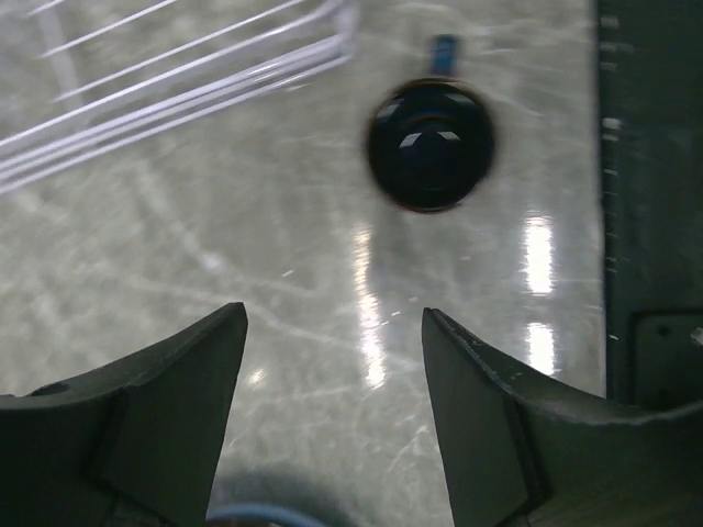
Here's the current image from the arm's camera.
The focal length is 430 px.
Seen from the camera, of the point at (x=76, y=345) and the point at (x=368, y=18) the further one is the point at (x=76, y=345).
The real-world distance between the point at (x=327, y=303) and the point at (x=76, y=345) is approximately 221 millimeters.
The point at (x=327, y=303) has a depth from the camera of 305 millimeters.
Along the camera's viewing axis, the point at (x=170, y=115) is 309 millimeters out.
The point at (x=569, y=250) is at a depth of 269 millimeters.
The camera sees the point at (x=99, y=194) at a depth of 330 millimeters.
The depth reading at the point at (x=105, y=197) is 329 millimeters.
